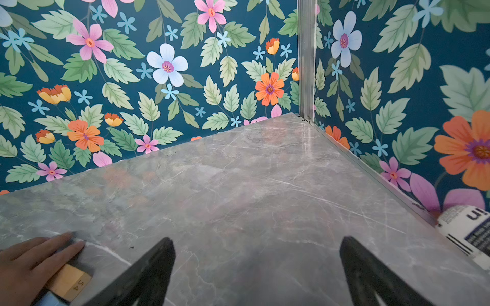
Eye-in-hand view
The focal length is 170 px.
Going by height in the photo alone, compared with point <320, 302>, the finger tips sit higher.
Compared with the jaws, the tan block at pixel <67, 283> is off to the left.
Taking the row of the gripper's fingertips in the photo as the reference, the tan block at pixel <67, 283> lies below it.
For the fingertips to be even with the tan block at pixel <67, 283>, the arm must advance 0.06m.
